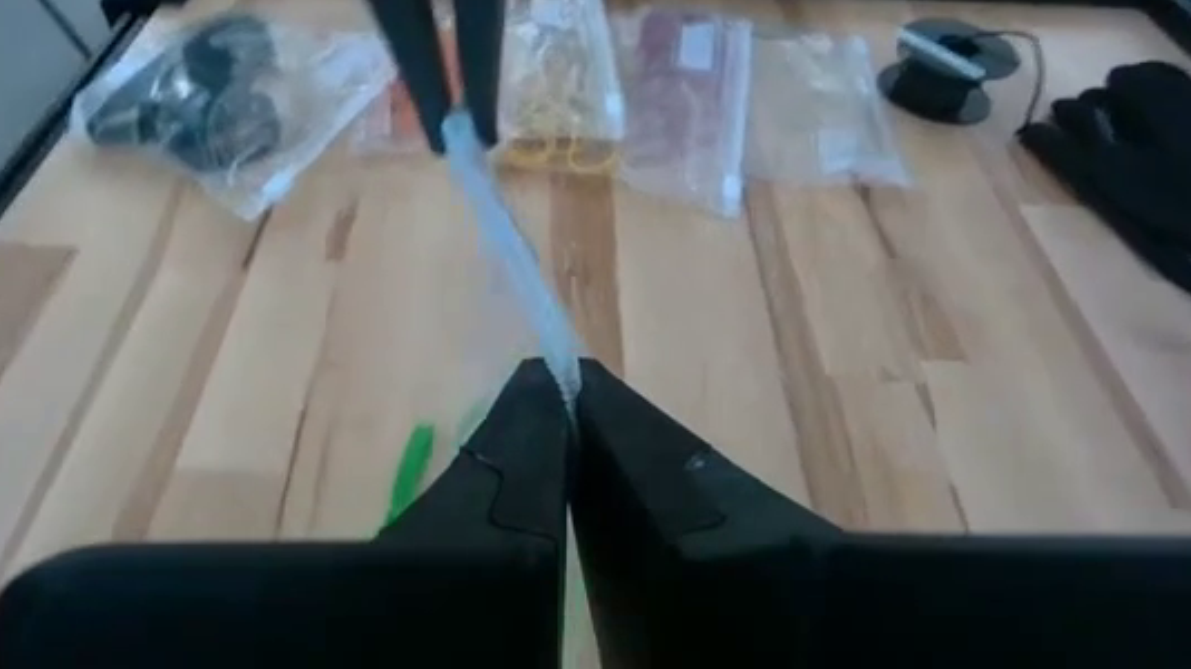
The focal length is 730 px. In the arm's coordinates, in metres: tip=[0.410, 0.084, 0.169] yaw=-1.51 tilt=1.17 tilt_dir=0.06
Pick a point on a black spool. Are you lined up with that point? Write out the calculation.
Black spool: at (940, 50)
Going straight down, the gripper lands: below the picture
Offset right in the picture ~ 0.257 m
Offset up in the picture ~ 0.342 m
Picture right, in the arm's axes = (cos(yaw), sin(yaw)) = (cos(-1.51), sin(-1.51)) = (0.061, -0.998)
Picture up, in the arm's axes = (-sin(yaw), cos(yaw)) = (0.998, 0.061)
Move = offset right * picture right + offset up * picture up = 0.257 * (0.061, -0.998) + 0.342 * (0.998, 0.061) = (0.357, -0.236) m
Goal = tip + move = (0.410, 0.084) + (0.357, -0.236) = (0.767, -0.152) m
Distance to move = sqrt(0.357**2 + (-0.236)**2) = 0.428 m
Lined up (within 0.02 m)? 0.428 >= 0.02, so no
